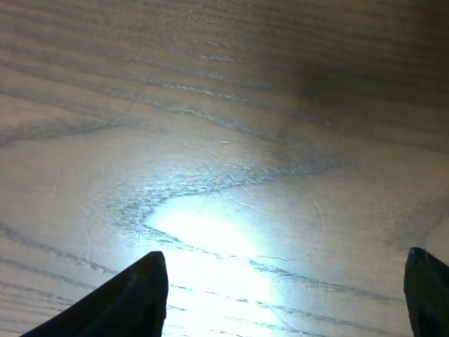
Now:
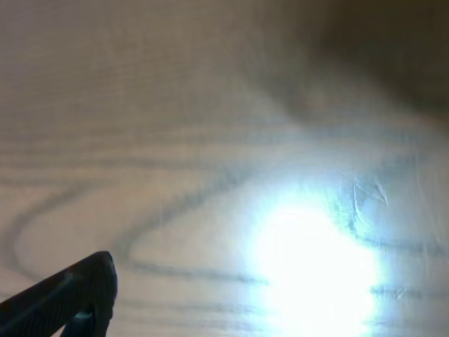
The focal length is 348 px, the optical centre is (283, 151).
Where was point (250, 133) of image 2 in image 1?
[351, 124]
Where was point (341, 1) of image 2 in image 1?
out of view
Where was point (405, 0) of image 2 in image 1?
out of view
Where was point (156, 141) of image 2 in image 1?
[238, 100]
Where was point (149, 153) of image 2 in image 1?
[223, 110]
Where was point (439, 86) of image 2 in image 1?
out of view
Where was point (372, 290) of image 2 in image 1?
hidden
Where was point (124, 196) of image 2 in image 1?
[169, 149]
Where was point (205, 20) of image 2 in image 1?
out of view
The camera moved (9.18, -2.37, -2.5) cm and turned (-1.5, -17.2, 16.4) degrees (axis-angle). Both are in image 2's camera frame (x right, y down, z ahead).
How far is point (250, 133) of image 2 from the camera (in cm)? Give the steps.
In image 1: (351, 124)
Lens distortion: small
With the camera's turn undone = (351, 124) rotated by (1.5, 17.2, -16.4) degrees = (455, 75)
Parallax in x = 455 − 250 = 205 px
Pixels from centre = 455 − 283 = 172 px
Depth = (focal length × move right − pixels from centre × move ahead) ÷ parallax = (348 × 9.18 − 172 × (-2.5)) ÷ 205 = (3194.64 − (-430)) ÷ 205 = 3624.64 ÷ 205 = 17.7 cm
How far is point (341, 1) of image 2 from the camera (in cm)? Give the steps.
In image 1: out of view, so can't triangulate
Depth by eye ≈ 15.4 cm
